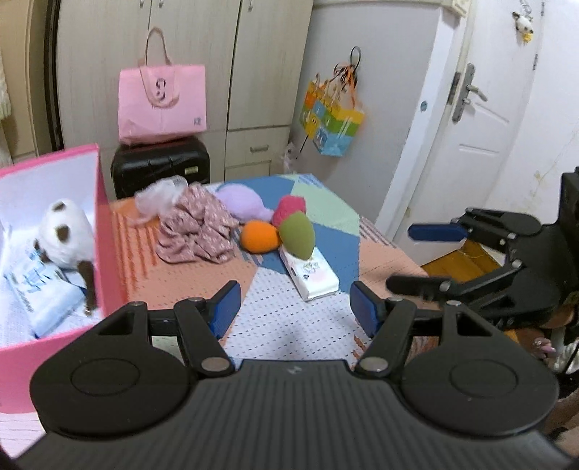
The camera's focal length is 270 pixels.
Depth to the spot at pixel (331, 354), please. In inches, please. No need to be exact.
10 in
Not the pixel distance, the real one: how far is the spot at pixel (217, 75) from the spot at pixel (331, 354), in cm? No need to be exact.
105 cm
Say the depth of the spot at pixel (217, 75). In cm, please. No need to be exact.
93 cm
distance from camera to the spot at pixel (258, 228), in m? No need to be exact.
0.33 m
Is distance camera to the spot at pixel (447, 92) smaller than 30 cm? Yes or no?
No
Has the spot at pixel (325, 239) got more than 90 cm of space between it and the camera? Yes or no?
No
